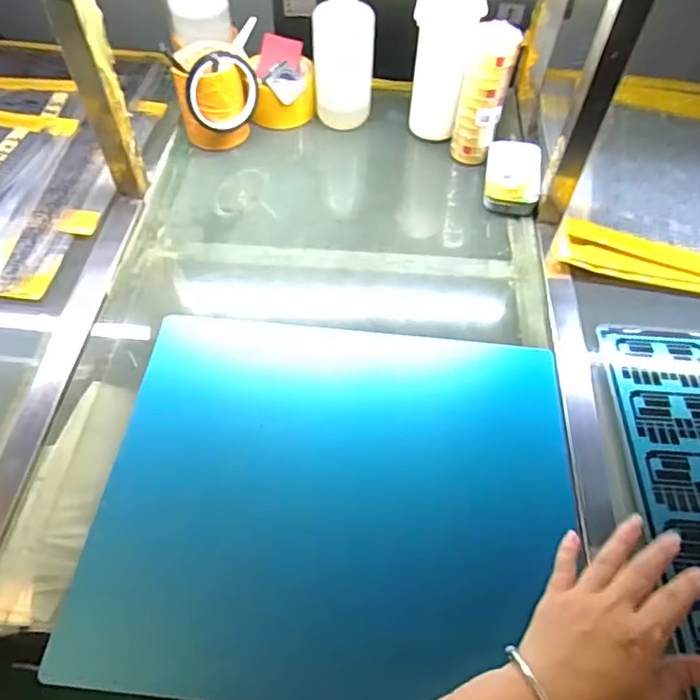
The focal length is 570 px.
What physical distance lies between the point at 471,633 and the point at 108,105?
600 millimetres

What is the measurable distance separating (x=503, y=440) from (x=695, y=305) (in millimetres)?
283

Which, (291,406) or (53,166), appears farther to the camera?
(53,166)

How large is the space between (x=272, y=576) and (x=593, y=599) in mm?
264

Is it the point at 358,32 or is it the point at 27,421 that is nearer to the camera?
the point at 27,421

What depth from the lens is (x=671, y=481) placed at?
499mm

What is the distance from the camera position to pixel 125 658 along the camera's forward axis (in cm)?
43.3

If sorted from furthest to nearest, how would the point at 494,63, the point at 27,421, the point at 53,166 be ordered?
the point at 53,166 → the point at 494,63 → the point at 27,421

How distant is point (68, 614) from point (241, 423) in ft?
0.683

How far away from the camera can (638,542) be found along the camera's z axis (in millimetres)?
412

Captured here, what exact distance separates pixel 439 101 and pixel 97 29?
38.5 cm

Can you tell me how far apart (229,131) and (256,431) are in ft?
1.306

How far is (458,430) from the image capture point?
1.722 feet

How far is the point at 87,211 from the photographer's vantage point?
66.4 centimetres

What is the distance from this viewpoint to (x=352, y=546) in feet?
1.706

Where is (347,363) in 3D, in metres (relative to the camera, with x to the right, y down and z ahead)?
(-0.003, 0.014, 0.586)

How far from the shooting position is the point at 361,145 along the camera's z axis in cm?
82.7

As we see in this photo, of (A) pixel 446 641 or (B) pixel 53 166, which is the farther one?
(B) pixel 53 166

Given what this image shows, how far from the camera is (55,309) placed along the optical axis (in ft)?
1.922

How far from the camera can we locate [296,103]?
29.00 inches

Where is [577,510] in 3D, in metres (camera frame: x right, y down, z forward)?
(0.192, 0.136, 0.482)

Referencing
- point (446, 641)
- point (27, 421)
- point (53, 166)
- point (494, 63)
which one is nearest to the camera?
point (446, 641)

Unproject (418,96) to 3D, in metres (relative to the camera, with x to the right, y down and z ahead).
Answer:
(0.087, -0.319, 0.716)
